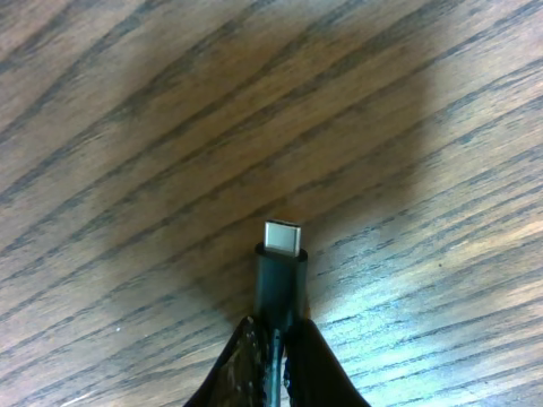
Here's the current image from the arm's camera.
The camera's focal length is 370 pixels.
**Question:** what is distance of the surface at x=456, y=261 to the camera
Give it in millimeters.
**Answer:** From the viewpoint of this photo, the surface at x=456, y=261 is 87 millimeters away.

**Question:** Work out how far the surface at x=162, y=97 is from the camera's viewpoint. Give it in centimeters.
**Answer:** The z-distance from the camera to the surface at x=162, y=97 is 7.6 centimeters.

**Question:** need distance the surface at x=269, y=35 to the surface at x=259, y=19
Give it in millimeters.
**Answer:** Measured point to point, the surface at x=269, y=35 and the surface at x=259, y=19 are 3 millimeters apart.

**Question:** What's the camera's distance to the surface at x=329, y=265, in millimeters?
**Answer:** The surface at x=329, y=265 has a depth from the camera of 89 millimeters.

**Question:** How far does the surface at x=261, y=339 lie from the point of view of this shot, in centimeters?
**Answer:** The surface at x=261, y=339 appears at a camera distance of 8.2 centimeters.

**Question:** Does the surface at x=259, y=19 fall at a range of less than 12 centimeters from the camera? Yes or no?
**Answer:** yes

